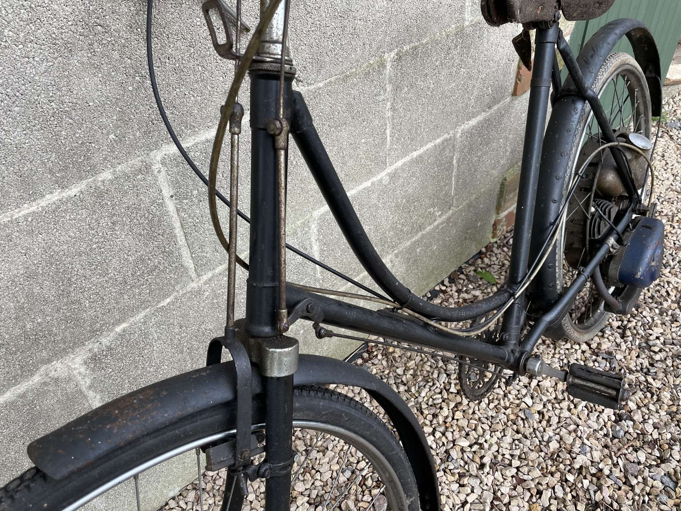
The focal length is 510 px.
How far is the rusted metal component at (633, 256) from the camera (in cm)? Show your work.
Endpoints: (642, 216), (642, 287)
Actual size ~ 16.0 cm
Apparent size = 287 - 216 = 71 px
Distance from the camera = focal length * actual size / apparent size = 510 * 16.0 / 71 = 114.9 cm
